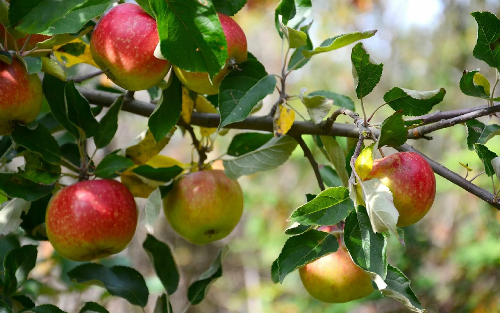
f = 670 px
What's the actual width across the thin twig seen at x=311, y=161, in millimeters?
5 millimeters.
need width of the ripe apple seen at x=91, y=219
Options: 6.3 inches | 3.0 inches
3.0 inches
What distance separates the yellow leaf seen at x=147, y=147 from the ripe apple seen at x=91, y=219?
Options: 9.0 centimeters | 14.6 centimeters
9.0 centimeters
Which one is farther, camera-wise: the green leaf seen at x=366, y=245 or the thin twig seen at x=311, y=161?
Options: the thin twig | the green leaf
the thin twig
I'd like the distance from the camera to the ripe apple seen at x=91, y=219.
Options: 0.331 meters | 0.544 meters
0.544 meters
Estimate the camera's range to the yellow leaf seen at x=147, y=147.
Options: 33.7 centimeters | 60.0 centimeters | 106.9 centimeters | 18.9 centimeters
60.0 centimeters
